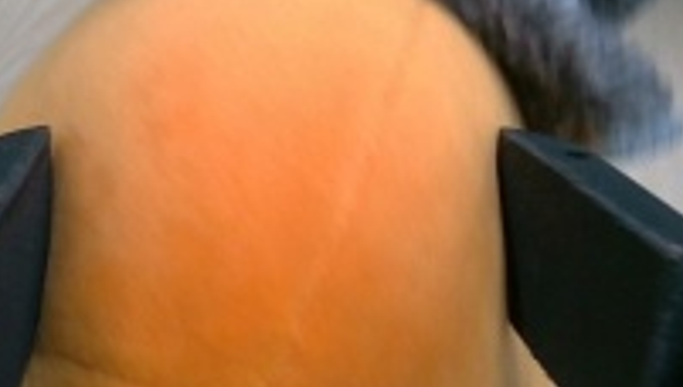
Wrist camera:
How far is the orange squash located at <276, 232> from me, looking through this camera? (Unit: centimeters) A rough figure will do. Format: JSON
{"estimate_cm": 8}

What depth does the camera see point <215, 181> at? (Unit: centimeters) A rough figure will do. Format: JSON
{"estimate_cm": 8}

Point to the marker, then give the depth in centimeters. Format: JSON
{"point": null, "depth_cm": null}

